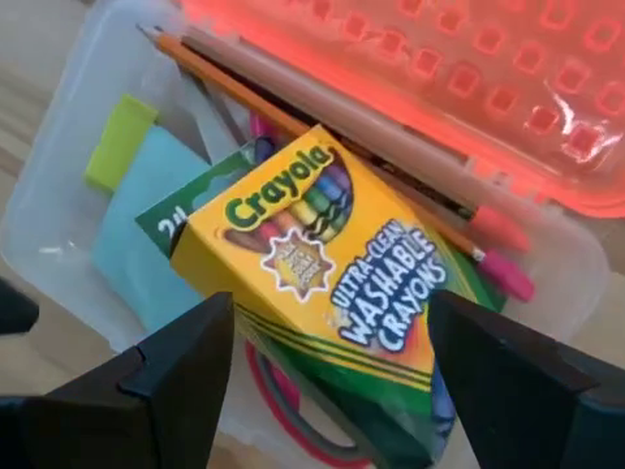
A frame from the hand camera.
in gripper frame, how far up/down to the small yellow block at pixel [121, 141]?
Up 2.9cm
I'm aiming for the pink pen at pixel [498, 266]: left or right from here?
Right
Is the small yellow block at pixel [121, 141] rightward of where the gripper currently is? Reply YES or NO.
NO
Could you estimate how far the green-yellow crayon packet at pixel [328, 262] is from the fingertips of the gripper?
Roughly 2.1cm
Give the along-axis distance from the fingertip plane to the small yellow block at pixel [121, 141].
Roughly 10.2cm
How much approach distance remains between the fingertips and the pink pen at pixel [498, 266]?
Roughly 4.3cm
